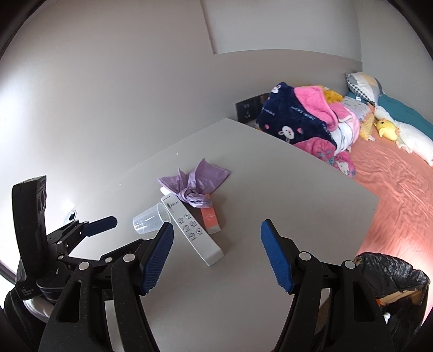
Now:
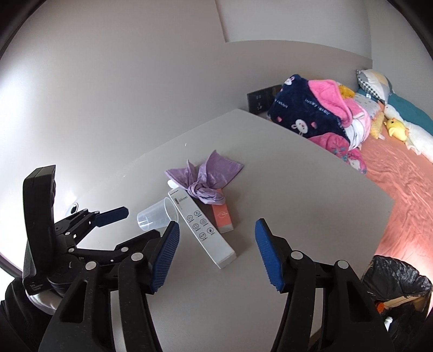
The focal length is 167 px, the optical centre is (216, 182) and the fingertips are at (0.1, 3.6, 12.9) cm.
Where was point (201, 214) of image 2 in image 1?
[191, 217]
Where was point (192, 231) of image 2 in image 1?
[183, 232]
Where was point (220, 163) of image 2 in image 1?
[209, 170]
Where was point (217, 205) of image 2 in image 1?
[205, 208]
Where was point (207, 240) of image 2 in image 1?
[196, 240]
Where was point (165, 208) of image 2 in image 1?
[158, 212]
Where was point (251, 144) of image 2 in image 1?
[238, 152]
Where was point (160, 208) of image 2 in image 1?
[154, 212]
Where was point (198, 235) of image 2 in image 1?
[188, 235]
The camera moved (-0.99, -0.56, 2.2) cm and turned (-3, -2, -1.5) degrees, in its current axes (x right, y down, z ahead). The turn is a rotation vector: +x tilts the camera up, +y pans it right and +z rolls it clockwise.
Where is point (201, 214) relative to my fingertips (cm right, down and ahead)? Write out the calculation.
In image 1: (191, 217)
Lens distortion: small
With the camera's turn undone = (191, 217) rotated by (3, 2, 1.5) degrees = (196, 207)
Shift in y = 207 − 214 = -7 px, too small to triangulate
Depth ≈ 22.0 cm
Right of the camera = (x − centre x) × depth ÷ focal length = (201 − 216) × 22.0 ÷ 167 = -2.0 cm
Down from the camera = (y − centre y) × depth ÷ focal length = (214 − 182) × 22.0 ÷ 167 = 4.2 cm
Offset = (right, down, depth) − fingertips = (-2.0, 4.2, 22.0) − (0.1, 3.6, 12.9) = (-2.1, 0.6, 9.1) cm
Would closing now pinch that exact spot? no
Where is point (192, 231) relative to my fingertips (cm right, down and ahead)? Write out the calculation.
In image 1: (183, 232)
Lens distortion: small
With the camera's turn undone = (183, 232) rotated by (3, 2, 1.5) degrees = (188, 222)
Shift in y = 222 − 231 = -9 px, too small to triangulate
Depth ≈ 20.5 cm
Right of the camera ≈ -3.0 cm
Down from the camera ≈ 6.3 cm
Offset = (right, down, depth) − fingertips = (-3.0, 6.3, 20.5) − (0.1, 3.6, 12.9) = (-3.1, 2.7, 7.6) cm
Would closing now pinch that exact spot? no
